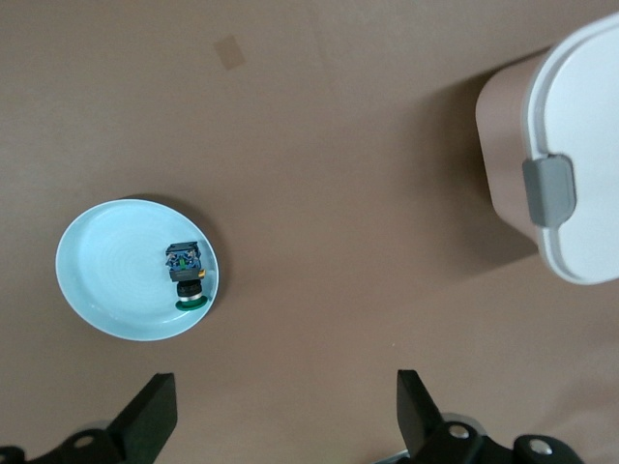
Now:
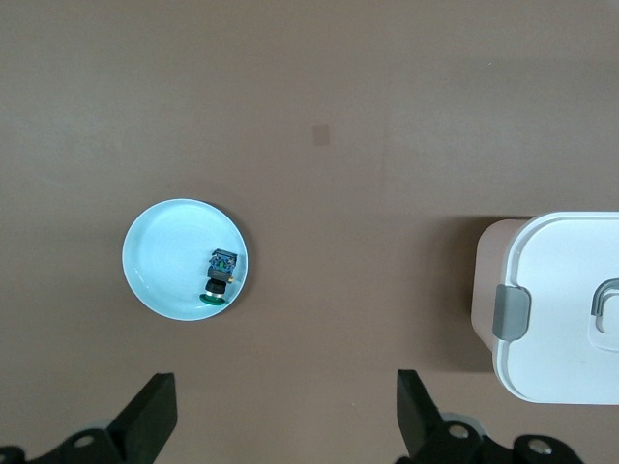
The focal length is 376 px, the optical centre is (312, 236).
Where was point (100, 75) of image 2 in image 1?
out of view
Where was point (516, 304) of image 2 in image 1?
[555, 179]
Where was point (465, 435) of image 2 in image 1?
on the gripper
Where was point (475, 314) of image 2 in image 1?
[498, 201]
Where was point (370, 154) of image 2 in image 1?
[302, 51]
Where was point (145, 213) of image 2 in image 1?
[65, 237]
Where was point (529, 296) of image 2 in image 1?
[569, 162]
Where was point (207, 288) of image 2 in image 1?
[179, 294]
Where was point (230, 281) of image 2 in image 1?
[202, 275]
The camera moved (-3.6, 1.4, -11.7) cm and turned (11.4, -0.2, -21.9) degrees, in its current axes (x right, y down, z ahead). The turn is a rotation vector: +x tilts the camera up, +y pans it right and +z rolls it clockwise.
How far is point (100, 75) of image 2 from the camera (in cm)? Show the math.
Match in image 1: out of view, so can't triangulate
Depth ~ 52.9 cm
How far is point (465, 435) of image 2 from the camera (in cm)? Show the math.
Match in image 1: it moves with the camera, so can't triangulate
Depth ~ 10.1 cm
